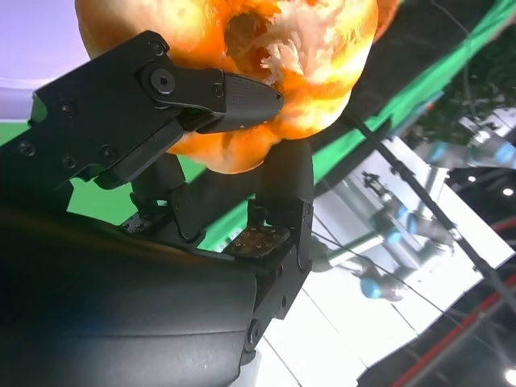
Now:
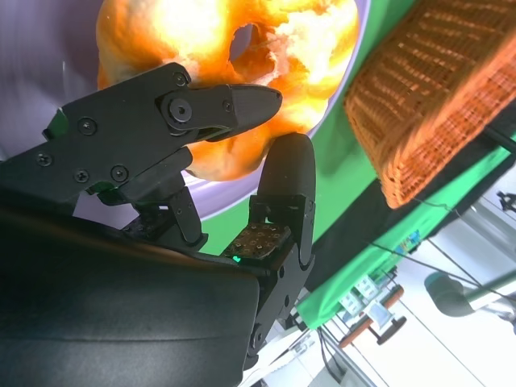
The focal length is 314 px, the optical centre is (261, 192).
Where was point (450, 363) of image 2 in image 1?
[313, 312]
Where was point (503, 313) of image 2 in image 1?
[355, 270]
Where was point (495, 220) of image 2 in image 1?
[359, 194]
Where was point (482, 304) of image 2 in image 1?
[339, 261]
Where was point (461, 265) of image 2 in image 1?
[332, 232]
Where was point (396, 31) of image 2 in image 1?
out of view
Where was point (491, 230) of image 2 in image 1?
[355, 203]
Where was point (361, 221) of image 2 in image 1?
[239, 179]
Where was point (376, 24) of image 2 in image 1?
out of view
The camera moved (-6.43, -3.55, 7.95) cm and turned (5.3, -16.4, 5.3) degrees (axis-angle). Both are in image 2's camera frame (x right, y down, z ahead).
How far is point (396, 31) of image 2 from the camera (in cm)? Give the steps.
Match in image 1: out of view, so can't triangulate
Estimated depth ≈ 25.3 cm
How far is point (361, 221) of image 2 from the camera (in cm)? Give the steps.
Match in image 1: (239, 179)
Lens distortion: small
Corrected for the turn = (239, 179) rotated by (-5.3, 16.4, -5.3) degrees = (330, 206)
Parallax in x = 330 - 361 = -31 px
Pixels from centre = 330 - 261 = 69 px
Depth = (focal length * move right - pixels from centre * move ahead) / parallax = (314 * (-6.43) - 69 * 7.95) / (-31) = (-2019.02 - 548.55) / (-31) = -2567.57 / (-31) = 82.8 cm
